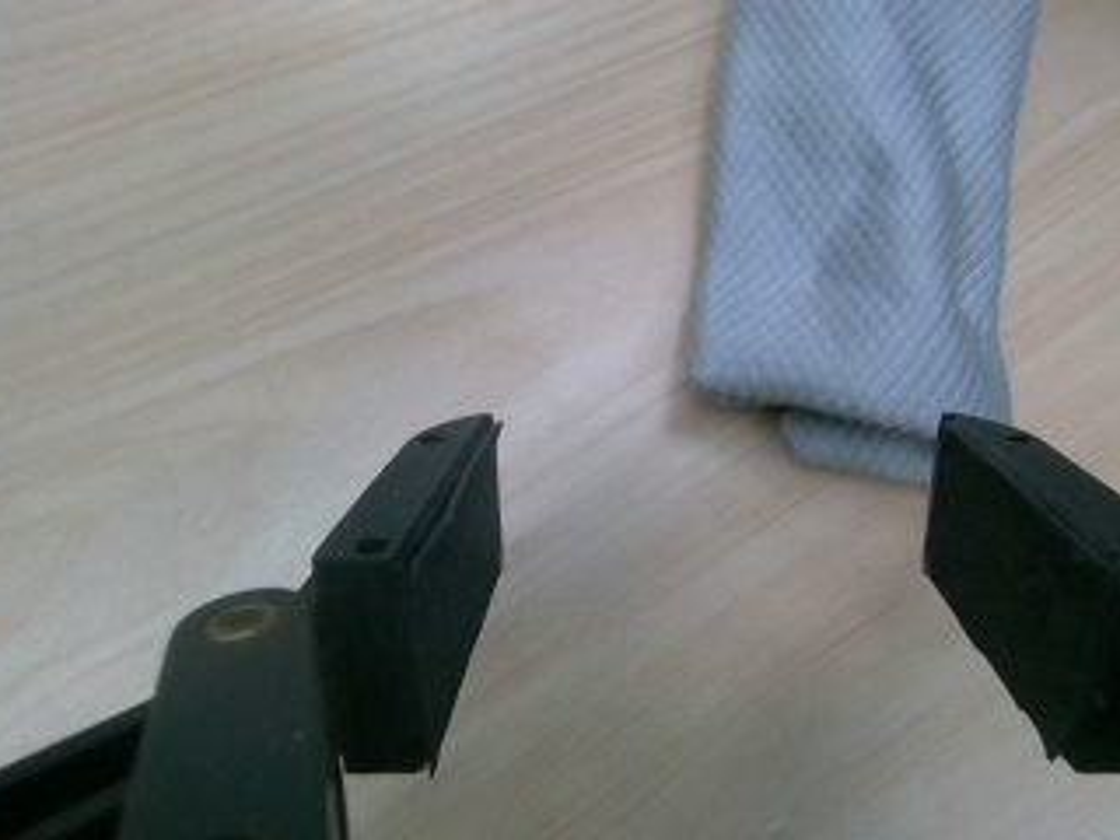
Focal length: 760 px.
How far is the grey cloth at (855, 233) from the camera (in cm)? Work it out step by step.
Real span ≈ 6.6 cm
Edge pixels: (709, 224), (1003, 243)
Span in the image = sqrt((1003 - 709)^2 + (243 - 224)^2) = 295 px
Distance = focal length * real span / span in the image = 760 * 6.6 / 295 = 17.0 cm
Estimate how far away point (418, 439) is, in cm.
9.2
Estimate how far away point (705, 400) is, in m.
0.15
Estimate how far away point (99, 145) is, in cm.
15.0
